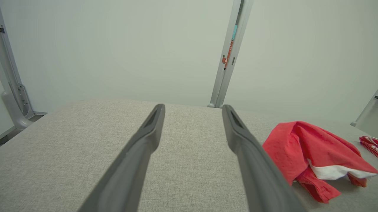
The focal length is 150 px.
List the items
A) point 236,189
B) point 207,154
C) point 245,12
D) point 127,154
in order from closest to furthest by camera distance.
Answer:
1. point 127,154
2. point 236,189
3. point 207,154
4. point 245,12

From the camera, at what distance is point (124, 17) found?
23.36 inches

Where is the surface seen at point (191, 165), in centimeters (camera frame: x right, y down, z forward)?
(0.5, 11.2, 25.0)

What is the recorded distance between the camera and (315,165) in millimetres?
210

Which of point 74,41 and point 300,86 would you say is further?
point 300,86

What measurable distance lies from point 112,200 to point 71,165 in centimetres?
23.8

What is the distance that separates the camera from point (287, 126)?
24.1 centimetres

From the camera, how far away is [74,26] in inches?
23.47

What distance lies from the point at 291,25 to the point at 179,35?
0.51 metres

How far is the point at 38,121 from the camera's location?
319 mm

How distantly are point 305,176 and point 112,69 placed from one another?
765 mm

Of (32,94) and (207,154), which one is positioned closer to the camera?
(207,154)

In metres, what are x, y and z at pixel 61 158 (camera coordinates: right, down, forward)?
(-0.208, 0.095, 0.228)

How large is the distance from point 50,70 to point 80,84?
144 mm

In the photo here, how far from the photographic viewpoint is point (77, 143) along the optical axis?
0.855ft

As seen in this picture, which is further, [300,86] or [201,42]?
[300,86]

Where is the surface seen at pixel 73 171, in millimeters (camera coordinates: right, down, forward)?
(-174, 107, 212)

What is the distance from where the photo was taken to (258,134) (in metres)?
0.35

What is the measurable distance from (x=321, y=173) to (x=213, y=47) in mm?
589

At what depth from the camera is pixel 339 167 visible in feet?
0.68

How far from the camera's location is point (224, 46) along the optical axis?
0.67 metres

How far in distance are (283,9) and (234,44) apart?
9.70 inches

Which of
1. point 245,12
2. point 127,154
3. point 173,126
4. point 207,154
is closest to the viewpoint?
point 127,154
